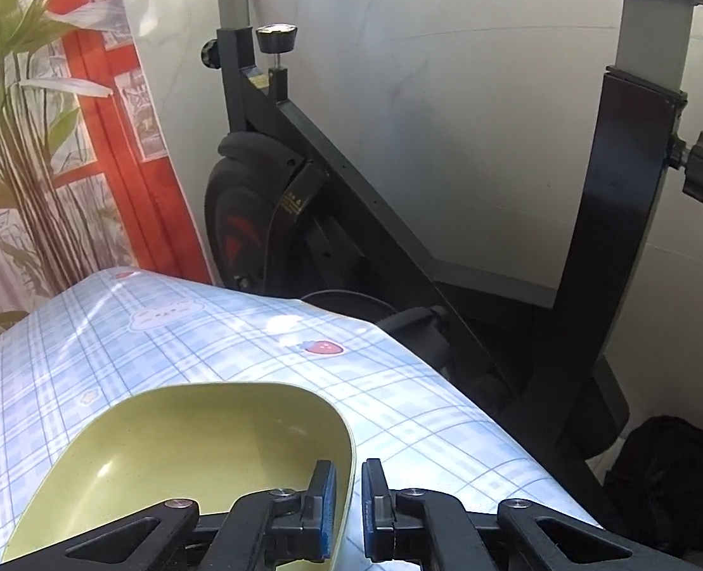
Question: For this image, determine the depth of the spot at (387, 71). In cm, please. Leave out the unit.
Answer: 81.6

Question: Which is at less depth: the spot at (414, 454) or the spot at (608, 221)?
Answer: spot at (414, 454)

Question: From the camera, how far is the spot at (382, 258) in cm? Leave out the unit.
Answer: 59.9

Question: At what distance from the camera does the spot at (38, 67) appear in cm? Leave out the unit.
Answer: 51.7

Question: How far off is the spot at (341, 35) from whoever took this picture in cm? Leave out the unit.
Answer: 85.3

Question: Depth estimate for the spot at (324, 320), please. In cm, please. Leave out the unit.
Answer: 35.5

